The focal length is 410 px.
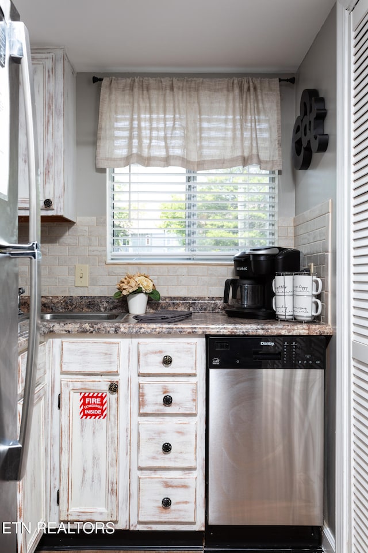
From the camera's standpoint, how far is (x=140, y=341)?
1870mm

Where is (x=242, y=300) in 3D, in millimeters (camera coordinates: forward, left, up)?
(2188, -313, -131)

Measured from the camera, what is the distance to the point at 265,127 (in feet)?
8.04

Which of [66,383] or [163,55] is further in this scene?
[163,55]

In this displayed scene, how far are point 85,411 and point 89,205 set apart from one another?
1.26m

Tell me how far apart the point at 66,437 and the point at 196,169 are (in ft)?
5.35

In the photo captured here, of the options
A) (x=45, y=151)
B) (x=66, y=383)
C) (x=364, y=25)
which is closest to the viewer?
(x=364, y=25)

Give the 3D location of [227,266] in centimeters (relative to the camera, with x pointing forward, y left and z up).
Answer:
(252, -27, 6)

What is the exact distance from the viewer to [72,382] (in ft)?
6.11

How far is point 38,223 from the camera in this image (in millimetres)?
831

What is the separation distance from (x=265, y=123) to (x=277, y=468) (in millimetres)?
1883

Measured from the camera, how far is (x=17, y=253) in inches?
31.4

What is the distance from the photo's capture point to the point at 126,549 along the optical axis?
1.89m

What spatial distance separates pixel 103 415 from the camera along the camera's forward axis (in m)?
1.85

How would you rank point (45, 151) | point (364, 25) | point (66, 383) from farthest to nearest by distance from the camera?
point (45, 151), point (66, 383), point (364, 25)

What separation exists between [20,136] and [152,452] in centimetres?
143

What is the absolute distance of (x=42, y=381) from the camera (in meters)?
1.80

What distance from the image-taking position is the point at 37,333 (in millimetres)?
833

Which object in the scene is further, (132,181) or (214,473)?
(132,181)

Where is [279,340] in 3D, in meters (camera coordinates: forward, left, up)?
(1.83, -0.43, -0.29)

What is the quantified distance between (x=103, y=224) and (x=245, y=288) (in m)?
0.97

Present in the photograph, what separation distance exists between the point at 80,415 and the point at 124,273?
935 mm
